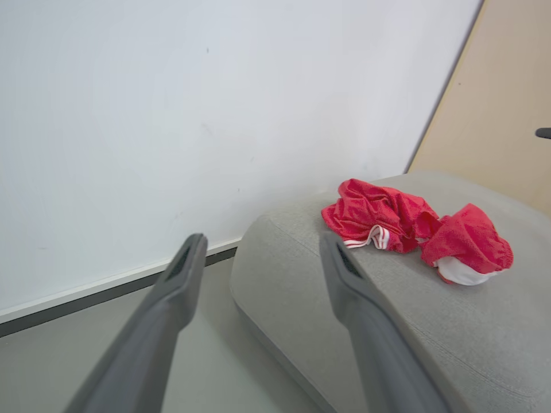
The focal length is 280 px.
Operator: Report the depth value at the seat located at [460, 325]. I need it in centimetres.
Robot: Around 39.5 centimetres.
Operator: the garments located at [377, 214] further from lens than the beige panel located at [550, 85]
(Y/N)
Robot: N
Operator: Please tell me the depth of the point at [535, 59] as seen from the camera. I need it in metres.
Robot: I'd estimate 1.175 metres.
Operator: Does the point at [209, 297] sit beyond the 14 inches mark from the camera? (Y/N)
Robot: Y
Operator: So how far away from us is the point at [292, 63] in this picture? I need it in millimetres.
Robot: The point at [292, 63] sits about 745 millimetres away.
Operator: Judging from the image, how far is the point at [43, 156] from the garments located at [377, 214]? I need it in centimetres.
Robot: Somewhere around 57.9 centimetres.
